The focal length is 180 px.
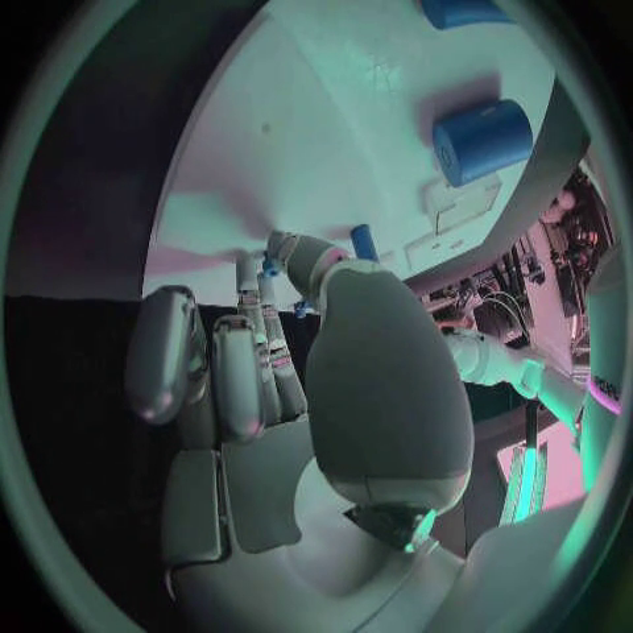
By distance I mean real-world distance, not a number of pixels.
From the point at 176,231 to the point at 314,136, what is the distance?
90 mm

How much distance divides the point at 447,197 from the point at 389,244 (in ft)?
0.28

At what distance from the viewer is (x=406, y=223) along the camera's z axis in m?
0.15

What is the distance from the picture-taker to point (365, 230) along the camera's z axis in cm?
12.8

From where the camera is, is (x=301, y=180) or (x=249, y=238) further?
(x=249, y=238)

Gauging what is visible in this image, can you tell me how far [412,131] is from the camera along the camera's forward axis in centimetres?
6.8

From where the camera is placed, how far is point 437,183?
108 millimetres

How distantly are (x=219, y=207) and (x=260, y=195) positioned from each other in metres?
0.02

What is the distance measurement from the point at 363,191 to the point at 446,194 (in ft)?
0.23

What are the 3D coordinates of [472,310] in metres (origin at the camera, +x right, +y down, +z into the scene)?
(1.401, -0.039, 1.191)

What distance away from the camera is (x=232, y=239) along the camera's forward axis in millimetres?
113

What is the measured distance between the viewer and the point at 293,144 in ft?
0.22

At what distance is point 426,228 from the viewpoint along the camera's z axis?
0.562ft

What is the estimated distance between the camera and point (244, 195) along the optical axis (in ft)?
0.28

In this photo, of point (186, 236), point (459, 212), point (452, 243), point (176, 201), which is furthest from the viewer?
point (452, 243)

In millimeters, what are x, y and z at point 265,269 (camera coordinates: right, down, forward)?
(-35, -28, 127)

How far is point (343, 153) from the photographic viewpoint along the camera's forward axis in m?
0.08

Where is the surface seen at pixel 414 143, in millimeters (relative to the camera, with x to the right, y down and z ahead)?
(59, -81, 75)

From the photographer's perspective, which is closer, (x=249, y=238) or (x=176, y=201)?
(x=176, y=201)

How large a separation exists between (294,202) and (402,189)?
0.08m

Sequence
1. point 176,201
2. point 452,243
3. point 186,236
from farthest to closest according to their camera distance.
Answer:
1. point 452,243
2. point 186,236
3. point 176,201

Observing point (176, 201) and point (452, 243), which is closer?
point (176, 201)
